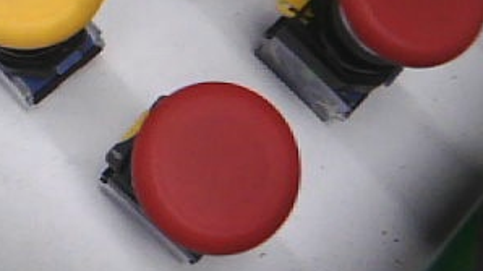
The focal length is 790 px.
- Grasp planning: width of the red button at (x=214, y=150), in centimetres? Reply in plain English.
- Maybe 4 centimetres.
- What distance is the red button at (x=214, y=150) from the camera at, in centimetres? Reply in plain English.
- 17 centimetres.
